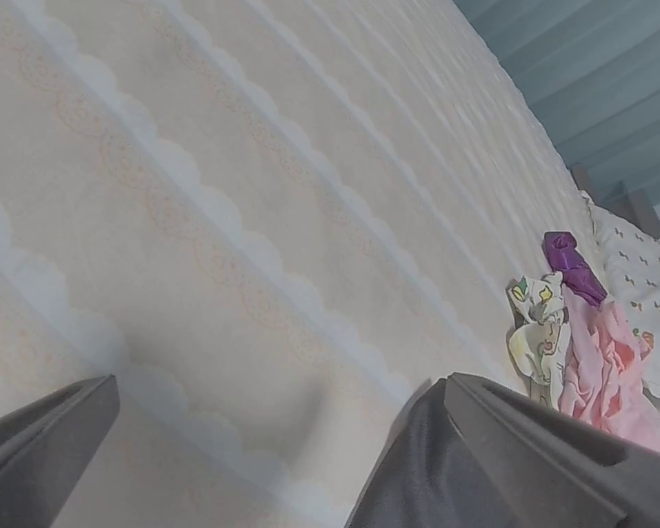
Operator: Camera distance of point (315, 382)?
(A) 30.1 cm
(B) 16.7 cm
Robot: (B) 16.7 cm
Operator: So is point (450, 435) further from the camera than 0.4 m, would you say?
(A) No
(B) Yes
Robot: (A) No
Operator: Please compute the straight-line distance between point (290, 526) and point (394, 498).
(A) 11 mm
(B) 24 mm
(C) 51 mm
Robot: (C) 51 mm
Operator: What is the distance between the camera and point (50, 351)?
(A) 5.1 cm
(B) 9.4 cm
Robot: (B) 9.4 cm
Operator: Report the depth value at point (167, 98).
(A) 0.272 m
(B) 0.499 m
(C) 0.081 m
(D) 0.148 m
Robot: (D) 0.148 m
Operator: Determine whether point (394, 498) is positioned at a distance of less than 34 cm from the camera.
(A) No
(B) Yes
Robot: (B) Yes
